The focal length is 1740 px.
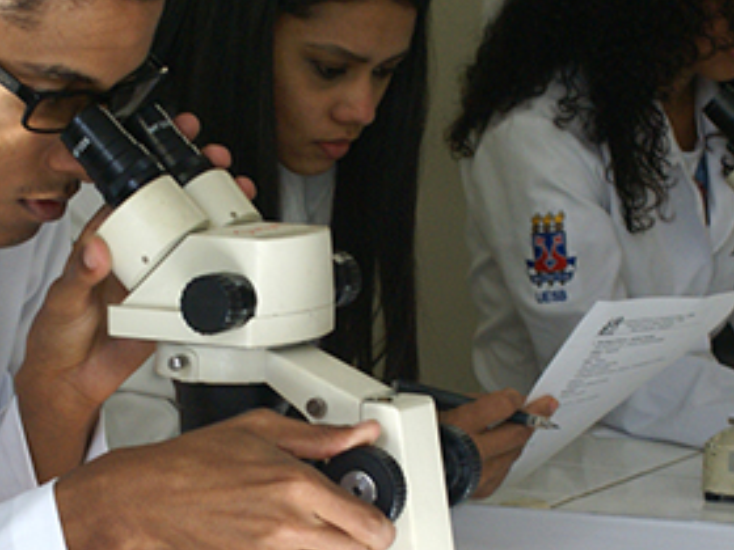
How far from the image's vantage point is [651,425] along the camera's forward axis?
7.54 feet

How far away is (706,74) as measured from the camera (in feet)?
8.90

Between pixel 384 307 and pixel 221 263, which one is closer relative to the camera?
pixel 221 263

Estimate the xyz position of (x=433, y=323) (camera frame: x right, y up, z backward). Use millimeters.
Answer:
(164, -119, -4300)

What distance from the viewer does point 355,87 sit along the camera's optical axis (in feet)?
6.77

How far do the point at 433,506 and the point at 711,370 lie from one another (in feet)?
3.83

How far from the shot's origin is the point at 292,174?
7.17 feet

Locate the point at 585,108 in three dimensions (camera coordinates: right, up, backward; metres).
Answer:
(0.33, 0.25, -2.61)

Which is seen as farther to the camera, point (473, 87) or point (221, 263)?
point (473, 87)

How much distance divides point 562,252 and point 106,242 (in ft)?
4.43

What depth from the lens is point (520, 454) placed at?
1.92m

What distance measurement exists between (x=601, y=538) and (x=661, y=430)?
0.59 meters

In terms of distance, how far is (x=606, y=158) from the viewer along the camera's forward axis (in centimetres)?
260

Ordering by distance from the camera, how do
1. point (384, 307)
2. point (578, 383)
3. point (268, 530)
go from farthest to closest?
point (384, 307)
point (578, 383)
point (268, 530)

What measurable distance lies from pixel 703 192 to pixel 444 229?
1.63m

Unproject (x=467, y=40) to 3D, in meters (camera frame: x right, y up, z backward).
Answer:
(0.25, 0.59, -4.38)

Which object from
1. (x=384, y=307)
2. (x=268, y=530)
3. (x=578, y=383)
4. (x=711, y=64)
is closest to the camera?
(x=268, y=530)

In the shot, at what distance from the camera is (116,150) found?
1198 mm

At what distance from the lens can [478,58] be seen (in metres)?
2.79

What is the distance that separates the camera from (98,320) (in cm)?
150

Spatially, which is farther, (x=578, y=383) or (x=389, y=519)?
(x=578, y=383)

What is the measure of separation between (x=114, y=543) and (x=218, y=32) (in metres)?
0.98

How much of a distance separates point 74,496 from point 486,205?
155 cm
